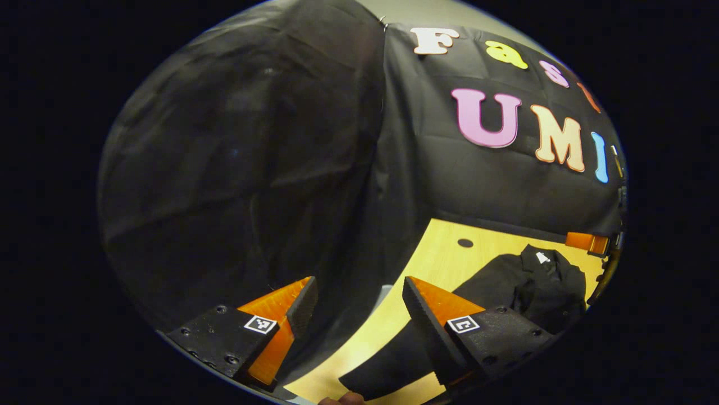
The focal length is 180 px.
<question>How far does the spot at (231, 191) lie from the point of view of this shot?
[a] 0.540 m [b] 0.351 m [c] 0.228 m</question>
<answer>c</answer>
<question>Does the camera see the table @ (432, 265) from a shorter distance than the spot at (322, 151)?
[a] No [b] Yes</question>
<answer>b</answer>
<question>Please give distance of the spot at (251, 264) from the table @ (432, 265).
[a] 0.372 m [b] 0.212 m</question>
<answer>a</answer>
